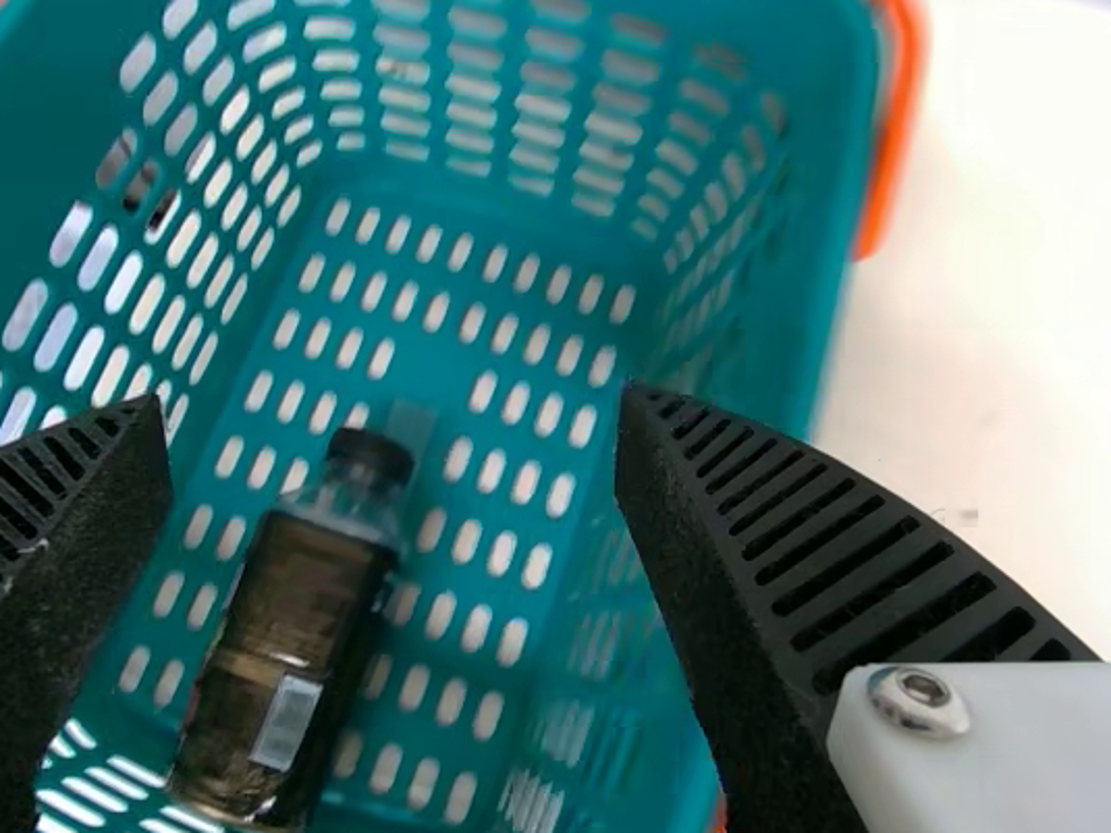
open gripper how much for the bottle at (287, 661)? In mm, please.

Approx. 60 millimeters

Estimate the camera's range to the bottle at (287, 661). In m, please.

Approx. 0.316 meters

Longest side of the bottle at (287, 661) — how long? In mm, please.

Approx. 164 millimeters

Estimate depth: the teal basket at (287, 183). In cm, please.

Approx. 43.1 centimeters

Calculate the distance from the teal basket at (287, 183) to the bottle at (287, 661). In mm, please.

Approx. 248 millimeters

